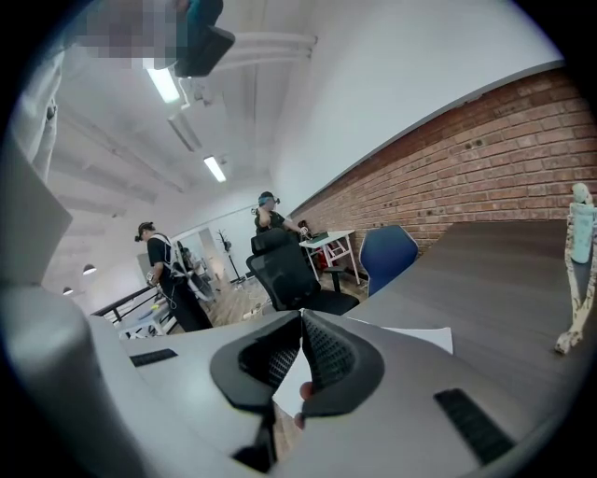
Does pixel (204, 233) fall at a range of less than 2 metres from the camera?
no
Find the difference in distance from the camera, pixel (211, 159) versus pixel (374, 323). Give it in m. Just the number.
2.07
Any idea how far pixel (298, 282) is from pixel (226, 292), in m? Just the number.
3.56
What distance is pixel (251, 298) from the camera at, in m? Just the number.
2.97
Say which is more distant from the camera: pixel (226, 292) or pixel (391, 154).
pixel (226, 292)
